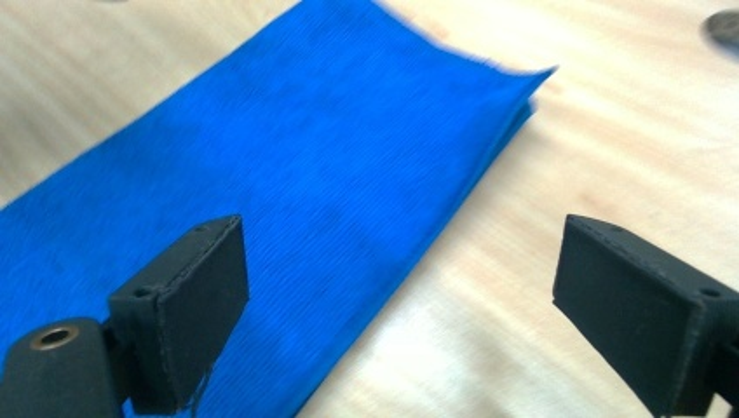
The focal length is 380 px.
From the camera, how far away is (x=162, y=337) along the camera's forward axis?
0.201 feet

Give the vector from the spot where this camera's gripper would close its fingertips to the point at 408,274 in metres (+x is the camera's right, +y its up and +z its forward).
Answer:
(0.007, -0.019, 0.036)

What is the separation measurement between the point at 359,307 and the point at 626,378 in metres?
0.09

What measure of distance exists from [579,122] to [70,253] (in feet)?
0.77

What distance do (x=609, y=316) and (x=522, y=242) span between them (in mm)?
77

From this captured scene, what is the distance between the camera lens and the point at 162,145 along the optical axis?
182 mm

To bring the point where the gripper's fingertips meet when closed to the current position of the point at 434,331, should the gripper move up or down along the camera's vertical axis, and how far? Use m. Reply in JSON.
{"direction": "down", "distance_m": 0.038}

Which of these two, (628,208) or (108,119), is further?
(108,119)

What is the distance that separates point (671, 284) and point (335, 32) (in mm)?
193

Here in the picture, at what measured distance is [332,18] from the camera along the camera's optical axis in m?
0.21

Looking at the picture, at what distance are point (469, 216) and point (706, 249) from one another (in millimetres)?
93

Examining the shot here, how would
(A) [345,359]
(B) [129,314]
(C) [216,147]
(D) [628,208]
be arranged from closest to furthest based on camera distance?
(B) [129,314] → (A) [345,359] → (D) [628,208] → (C) [216,147]

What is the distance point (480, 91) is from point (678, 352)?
0.485 ft

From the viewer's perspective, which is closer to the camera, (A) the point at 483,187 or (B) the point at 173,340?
(B) the point at 173,340

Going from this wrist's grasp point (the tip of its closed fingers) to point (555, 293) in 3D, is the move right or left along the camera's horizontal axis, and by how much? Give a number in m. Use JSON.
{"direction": "right", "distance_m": 0.038}

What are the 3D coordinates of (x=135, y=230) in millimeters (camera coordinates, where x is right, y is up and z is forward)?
(-98, -9, 158)

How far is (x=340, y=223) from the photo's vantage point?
0.16 m

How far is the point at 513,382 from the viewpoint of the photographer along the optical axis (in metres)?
0.13

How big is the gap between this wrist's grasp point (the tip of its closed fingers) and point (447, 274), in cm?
4.6

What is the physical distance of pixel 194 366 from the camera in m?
0.07

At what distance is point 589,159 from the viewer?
17.3 centimetres

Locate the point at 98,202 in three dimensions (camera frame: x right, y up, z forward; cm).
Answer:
(-12.0, 0.2, 16.6)

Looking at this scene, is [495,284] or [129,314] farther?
[495,284]

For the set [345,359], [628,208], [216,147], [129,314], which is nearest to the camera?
[129,314]

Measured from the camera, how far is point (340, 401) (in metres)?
0.13

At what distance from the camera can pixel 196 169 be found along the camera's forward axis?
17.4cm

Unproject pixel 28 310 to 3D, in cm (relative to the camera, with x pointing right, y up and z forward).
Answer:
(-12.8, -3.9, 14.2)
